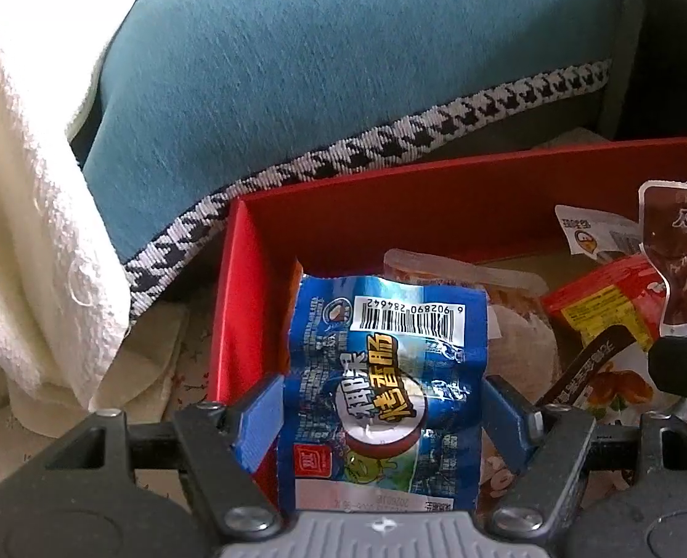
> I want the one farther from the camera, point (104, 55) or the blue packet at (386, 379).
point (104, 55)
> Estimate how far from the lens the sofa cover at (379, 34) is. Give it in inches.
7.8
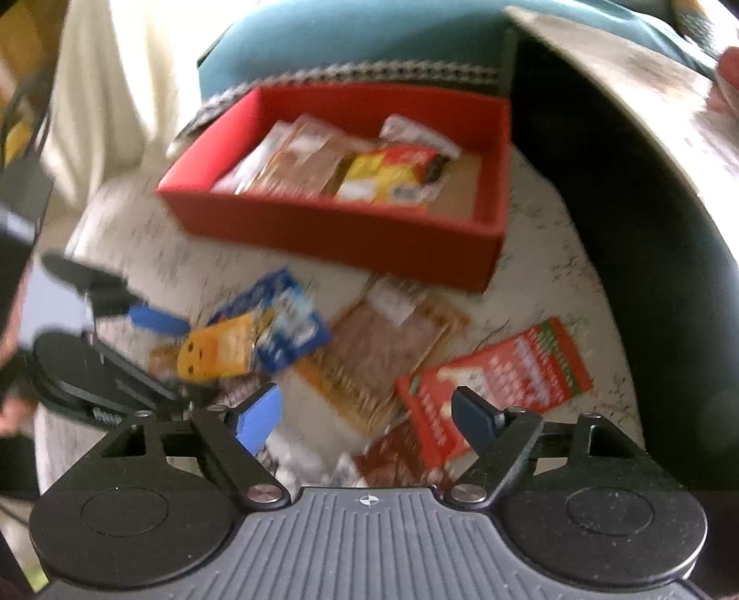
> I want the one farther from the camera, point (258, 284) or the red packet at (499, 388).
point (258, 284)
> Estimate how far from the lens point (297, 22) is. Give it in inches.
10.4
